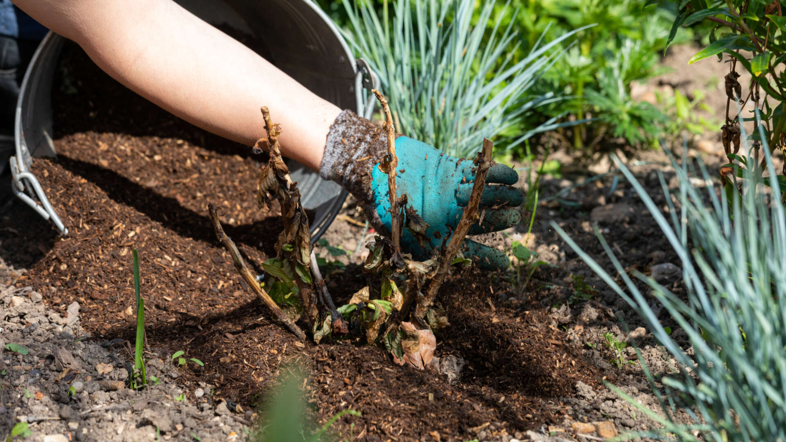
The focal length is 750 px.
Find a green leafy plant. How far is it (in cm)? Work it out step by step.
Pixel: (140, 338)
Edge pixels: (135, 249), (138, 387)
Size in the image = sqrt((138 - 135)^2 + (387 - 249)^2) = 138 px
Physical size: about 11.5 cm
Distance = focal length * physical size / size in the image = 750 * 11.5 / 138 = 62.5 cm
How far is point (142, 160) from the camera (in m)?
0.963
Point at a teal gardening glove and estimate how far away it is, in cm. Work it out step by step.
Pixel: (420, 186)
Edge pixels: (325, 144), (516, 224)
Size in the image = sqrt((516 - 325)^2 + (224 - 144)^2) = 207 px
Physical size: about 21.0 cm
Distance = focal length * physical size / size in the image = 750 * 21.0 / 207 = 76.1 cm
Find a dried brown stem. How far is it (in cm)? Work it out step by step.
Pixel: (457, 233)
Edge pixels: (420, 318), (492, 141)
Size in the image = sqrt((492 - 420)^2 + (318 - 141)^2) = 191 px
Physical size: about 16.0 cm
Distance = focal length * physical size / size in the image = 750 * 16.0 / 191 = 62.8 cm
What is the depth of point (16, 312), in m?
0.735
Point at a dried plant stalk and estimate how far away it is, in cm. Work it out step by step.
Pixel: (292, 227)
Edge pixels: (261, 108), (336, 332)
Size in the image = sqrt((336 - 261)^2 + (332 - 108)^2) = 236 px
Physical size: about 19.8 cm
Distance = focal length * physical size / size in the image = 750 * 19.8 / 236 = 62.9 cm
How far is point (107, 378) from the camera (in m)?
0.652
